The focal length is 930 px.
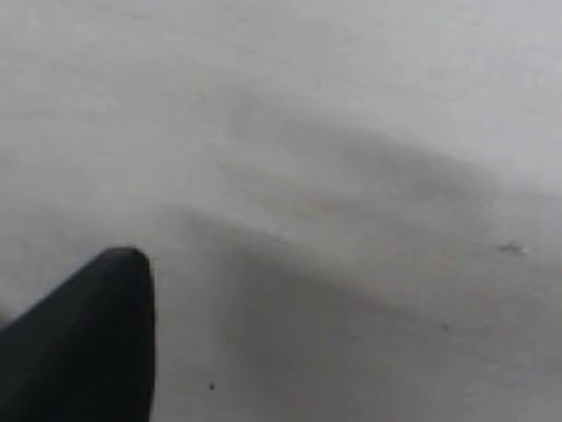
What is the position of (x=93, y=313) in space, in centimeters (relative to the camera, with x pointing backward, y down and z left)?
(-9.9, 1.0, 1.9)

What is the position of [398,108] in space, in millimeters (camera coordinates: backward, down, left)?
(-156, -17, -20)

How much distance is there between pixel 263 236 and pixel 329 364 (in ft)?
0.082

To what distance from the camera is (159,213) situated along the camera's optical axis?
160 millimetres

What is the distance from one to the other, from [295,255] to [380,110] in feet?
0.094

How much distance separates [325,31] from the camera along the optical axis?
0.154 meters

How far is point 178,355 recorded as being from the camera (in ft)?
0.539

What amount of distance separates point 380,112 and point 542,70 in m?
0.029

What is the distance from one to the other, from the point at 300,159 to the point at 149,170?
0.083 ft

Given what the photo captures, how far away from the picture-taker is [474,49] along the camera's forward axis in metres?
0.154

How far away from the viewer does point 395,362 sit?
6.48 inches

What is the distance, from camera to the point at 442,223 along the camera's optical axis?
0.160 m

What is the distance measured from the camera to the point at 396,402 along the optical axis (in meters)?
0.166

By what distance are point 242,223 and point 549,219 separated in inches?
2.09

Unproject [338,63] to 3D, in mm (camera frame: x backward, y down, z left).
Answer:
(-155, -25, -10)

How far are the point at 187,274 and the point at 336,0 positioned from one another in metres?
0.053

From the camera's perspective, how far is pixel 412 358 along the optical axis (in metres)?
0.165

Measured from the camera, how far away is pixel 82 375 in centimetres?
9.6
